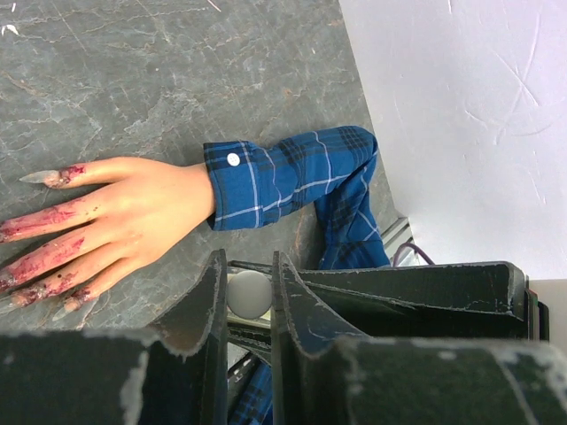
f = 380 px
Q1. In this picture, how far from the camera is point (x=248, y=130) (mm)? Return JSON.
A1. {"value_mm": 452}

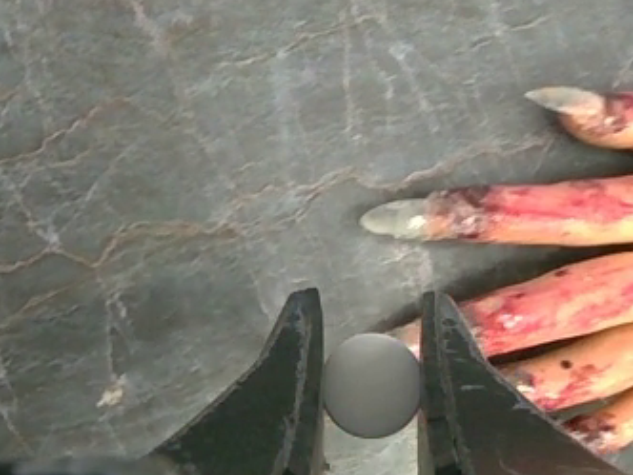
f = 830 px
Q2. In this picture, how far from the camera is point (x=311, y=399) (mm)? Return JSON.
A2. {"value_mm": 101}

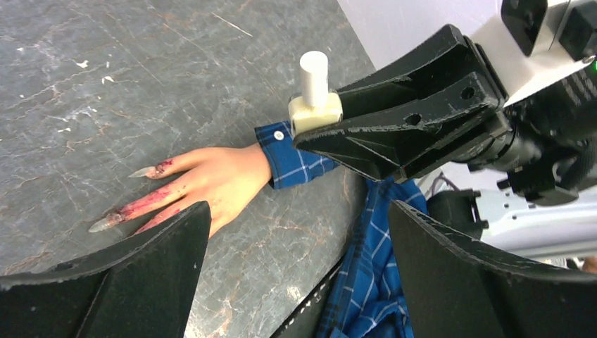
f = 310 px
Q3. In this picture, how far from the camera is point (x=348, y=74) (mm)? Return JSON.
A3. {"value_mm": 645}

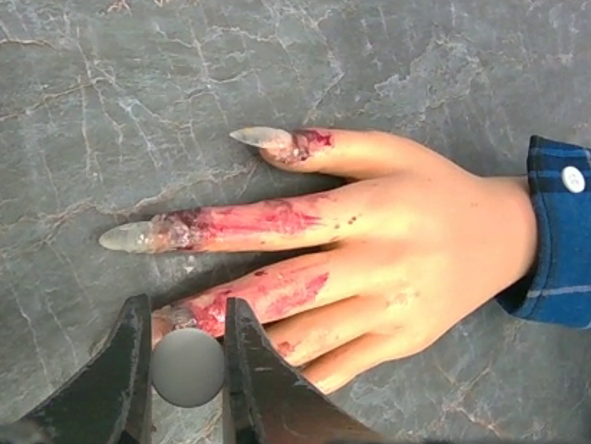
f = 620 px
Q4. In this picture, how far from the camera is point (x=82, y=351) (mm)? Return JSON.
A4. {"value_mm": 174}

